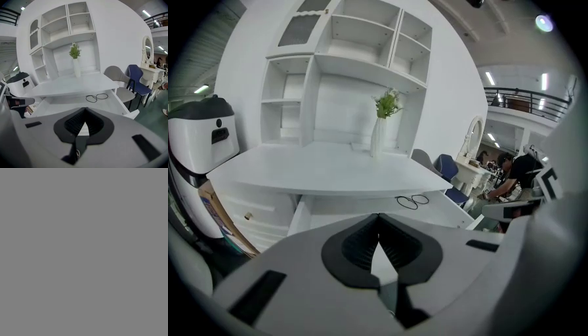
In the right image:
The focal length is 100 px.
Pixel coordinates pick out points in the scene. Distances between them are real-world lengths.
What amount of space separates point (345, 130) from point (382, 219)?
28.73 inches

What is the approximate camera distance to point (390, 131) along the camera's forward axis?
80.5 centimetres

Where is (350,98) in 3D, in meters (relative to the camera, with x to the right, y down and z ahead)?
(-0.190, -0.495, 0.613)

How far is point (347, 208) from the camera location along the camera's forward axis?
321 millimetres

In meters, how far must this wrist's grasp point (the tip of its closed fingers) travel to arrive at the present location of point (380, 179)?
0.203

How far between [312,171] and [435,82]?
1.225 metres

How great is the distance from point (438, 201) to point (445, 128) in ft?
3.207

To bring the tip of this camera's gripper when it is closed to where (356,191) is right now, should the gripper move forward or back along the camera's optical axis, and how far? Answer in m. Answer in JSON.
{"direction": "forward", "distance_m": 0.124}

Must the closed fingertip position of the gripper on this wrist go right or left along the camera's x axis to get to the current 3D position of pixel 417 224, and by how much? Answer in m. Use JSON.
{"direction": "right", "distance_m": 0.028}

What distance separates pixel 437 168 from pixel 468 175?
0.486 meters

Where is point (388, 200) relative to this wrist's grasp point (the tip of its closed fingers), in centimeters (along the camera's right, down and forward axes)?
(4.0, 8.8, 30.1)

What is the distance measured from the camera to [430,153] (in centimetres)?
106.0

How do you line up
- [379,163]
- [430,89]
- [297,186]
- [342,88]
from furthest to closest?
[430,89]
[342,88]
[379,163]
[297,186]

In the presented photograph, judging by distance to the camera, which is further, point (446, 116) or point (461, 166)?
point (461, 166)

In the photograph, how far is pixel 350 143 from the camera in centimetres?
73.2

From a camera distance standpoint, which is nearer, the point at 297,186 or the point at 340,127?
the point at 297,186

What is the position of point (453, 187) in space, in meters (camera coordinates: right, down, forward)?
(1.061, 0.275, 1.159)

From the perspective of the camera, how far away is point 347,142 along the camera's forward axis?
727 millimetres

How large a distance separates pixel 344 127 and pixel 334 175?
53.3 centimetres

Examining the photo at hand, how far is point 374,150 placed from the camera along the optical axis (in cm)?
51.0

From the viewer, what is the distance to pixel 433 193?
43.8 centimetres

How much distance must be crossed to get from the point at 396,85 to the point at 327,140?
63.5cm

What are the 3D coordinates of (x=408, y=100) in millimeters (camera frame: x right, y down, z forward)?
(250, -529, 681)

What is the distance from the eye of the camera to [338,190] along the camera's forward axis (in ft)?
0.718

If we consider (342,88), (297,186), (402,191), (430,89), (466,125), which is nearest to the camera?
(297,186)

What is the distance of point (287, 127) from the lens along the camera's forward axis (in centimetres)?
54.7

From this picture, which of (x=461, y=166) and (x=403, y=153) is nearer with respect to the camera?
(x=403, y=153)
